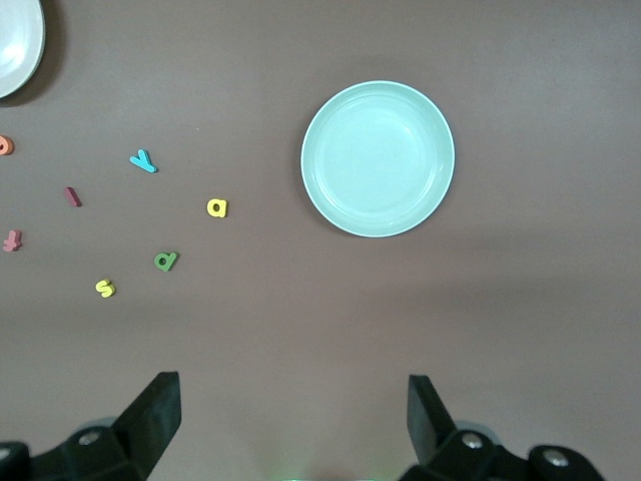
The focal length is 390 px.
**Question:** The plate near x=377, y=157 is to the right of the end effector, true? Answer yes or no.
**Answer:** yes

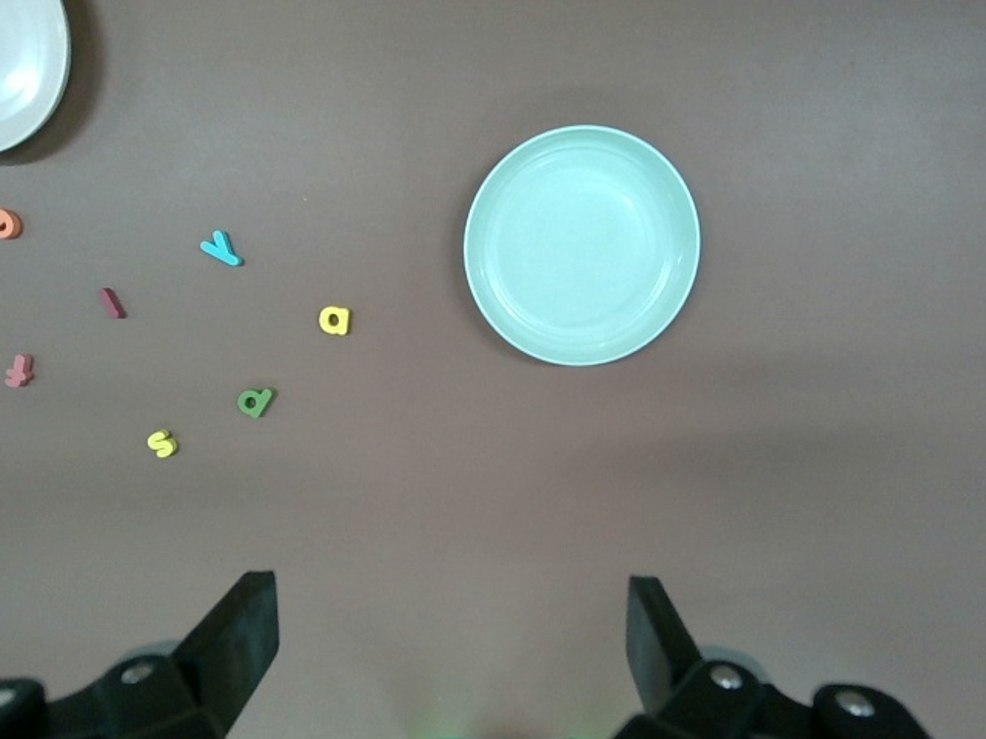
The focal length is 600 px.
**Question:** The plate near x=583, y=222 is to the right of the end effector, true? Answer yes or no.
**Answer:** yes

